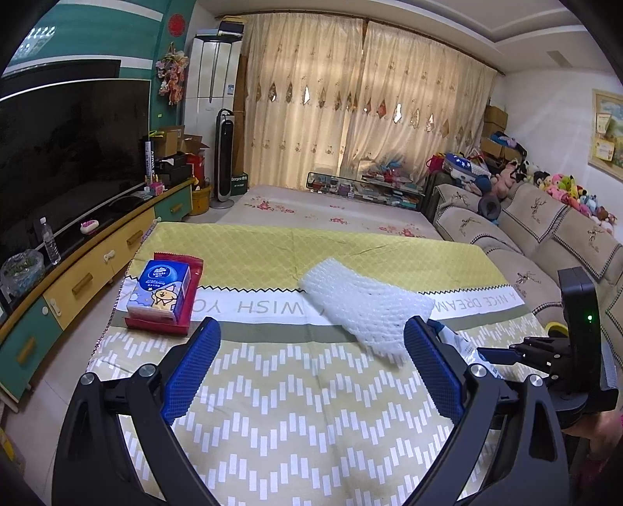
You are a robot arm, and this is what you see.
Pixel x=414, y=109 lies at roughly 2.13m from the camera.
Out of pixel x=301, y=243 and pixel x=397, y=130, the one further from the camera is pixel x=397, y=130.
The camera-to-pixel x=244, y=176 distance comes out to 2.52m.
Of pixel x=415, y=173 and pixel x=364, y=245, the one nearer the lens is pixel x=364, y=245.
